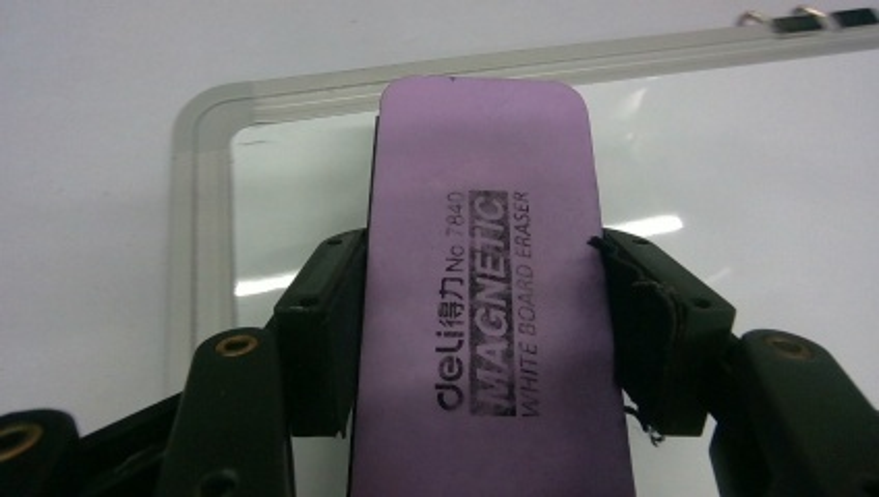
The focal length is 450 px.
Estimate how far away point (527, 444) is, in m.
0.07
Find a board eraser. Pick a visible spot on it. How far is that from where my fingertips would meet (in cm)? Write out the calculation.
Where the fingertips would meet: at (480, 274), depth ≈ 11.2 cm
Board eraser: at (490, 419), depth ≈ 7.5 cm
Forward = object depth - fingertip depth = 7.5 - 11.2 = -3.7 cm
Right of the fingertips ≈ -0.2 cm
Down from the fingertips ≈ 2.2 cm
Distance = √(forward² + right² + down²) = √((-3.7)² + (-0.2)² + 2.2²) = 4.3 cm
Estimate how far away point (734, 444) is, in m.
0.06
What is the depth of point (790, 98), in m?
0.16
